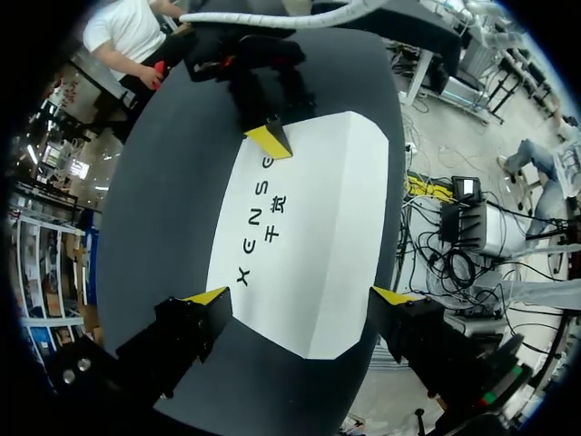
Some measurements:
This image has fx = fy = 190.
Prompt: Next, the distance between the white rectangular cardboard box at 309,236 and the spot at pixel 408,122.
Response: 134.6 cm

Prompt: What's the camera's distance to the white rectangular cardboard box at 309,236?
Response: 13.1 cm

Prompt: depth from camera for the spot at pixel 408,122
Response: 100.8 cm

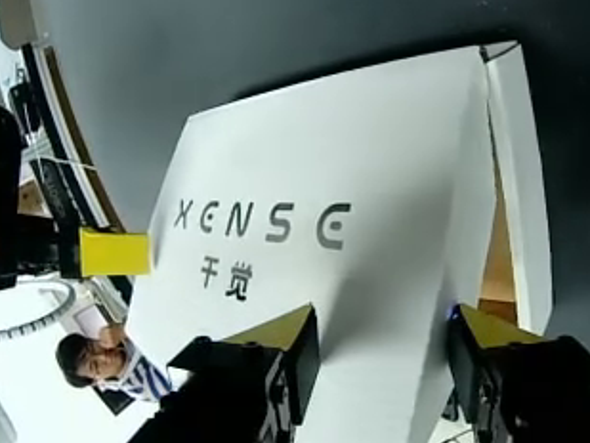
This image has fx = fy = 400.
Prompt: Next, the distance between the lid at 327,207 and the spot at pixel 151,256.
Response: 14.2 cm

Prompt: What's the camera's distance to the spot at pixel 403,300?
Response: 11.0 cm

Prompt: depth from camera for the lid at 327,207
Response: 13.7 cm

